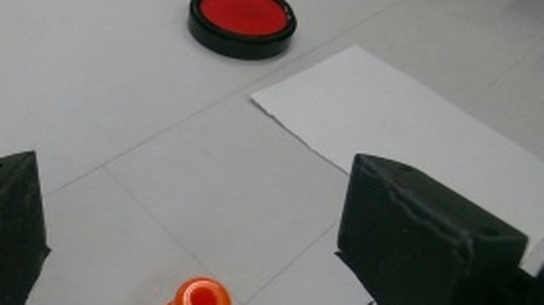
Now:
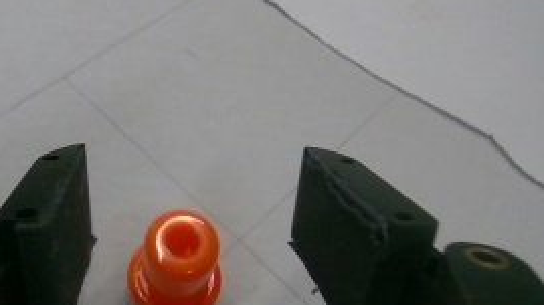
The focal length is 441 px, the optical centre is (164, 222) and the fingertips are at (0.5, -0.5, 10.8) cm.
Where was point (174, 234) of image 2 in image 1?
[197, 294]
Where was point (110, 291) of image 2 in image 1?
out of view
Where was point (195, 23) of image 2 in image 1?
[208, 128]
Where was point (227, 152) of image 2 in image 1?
[234, 233]
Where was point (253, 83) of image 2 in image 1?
[255, 179]
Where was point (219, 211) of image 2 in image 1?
[227, 280]
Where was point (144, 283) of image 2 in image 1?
out of view
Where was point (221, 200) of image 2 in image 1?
[229, 272]
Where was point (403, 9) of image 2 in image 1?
[376, 124]
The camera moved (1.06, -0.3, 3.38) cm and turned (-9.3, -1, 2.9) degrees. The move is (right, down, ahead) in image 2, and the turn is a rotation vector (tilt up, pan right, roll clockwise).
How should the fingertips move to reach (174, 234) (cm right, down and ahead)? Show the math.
In image 1: (197, 294)
Lens distortion: small
Corrected for the turn = (197, 294) rotated by (9.3, 1, -2.9) degrees = (206, 220)
Disparity in x = 206 - 174 = 32 px
Pixels from centre = 206 - 164 = 42 px
Depth = (focal length * move right - pixels from centre * move ahead) / disparity = (441 * 1.06 - 42 * 3.38) / 32 = (467.46 - 141.96) / 32 = 325.5 / 32 = 10.2 cm
Right of the camera = (x - centre x) * depth / focal length = (174 - 164) * 10.2 / 441 = 0.2 cm
Down from the camera = (y - centre y) * depth / focal length = (234 - 222) * 10.2 / 441 = 0.3 cm
Offset = (right, down, depth) - fingertips = (0.2, 0.3, 10.2) - (0.5, -0.5, 10.8) = (-0.3, 0.8, -0.6) cm
Between the fingers? yes
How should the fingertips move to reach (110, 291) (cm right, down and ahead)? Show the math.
In image 1: out of view, so can't triangulate
Estimated depth: about 13.0 cm
Right of the camera = (x - centre x) * depth / focal length = (110 - 164) * 13.0 / 441 = -1.6 cm
Down from the camera = (y - centre y) * depth / focal length = (291 - 222) * 13.0 / 441 = 2.0 cm
Offset = (right, down, depth) - fingertips = (-1.6, 2.0, 13.0) - (0.5, -0.5, 10.8) = (-2.1, 2.5, 2.2) cm
Between the fingers? no
